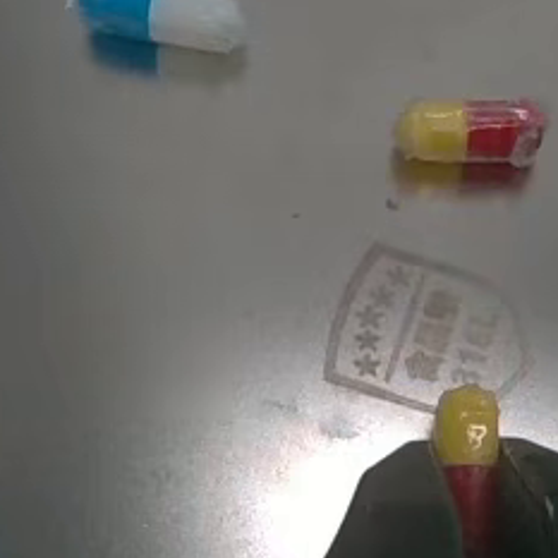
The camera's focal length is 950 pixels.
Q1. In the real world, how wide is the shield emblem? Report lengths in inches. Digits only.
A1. 0.9

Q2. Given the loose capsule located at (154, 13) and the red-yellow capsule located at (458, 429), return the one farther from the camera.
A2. loose capsule

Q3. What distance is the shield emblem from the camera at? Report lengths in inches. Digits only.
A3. 4.6

